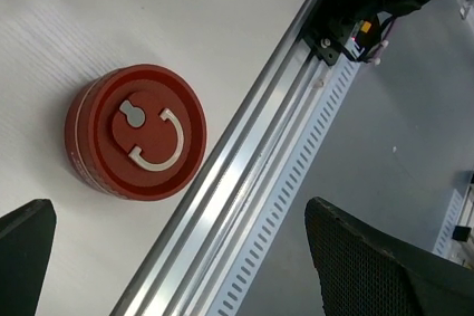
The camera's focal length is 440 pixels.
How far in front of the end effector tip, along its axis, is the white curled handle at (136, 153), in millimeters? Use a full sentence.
For the fingertips to be even with the white curled handle at (136, 153), the arm must advance 150 mm.
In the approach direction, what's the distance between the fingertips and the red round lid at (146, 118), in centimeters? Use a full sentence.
The forward distance from the fingertips along the approach axis to the red round lid at (146, 118) is 17.5 cm.
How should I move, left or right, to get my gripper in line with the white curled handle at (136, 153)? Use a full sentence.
Relative to the end effector, the white curled handle at (136, 153) falls on the left.
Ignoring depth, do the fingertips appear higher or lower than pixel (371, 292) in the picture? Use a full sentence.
The fingertips are higher in the picture.
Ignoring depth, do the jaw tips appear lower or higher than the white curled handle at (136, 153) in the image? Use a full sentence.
In the image, the jaw tips appear lower than the white curled handle at (136, 153).
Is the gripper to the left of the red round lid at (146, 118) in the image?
no
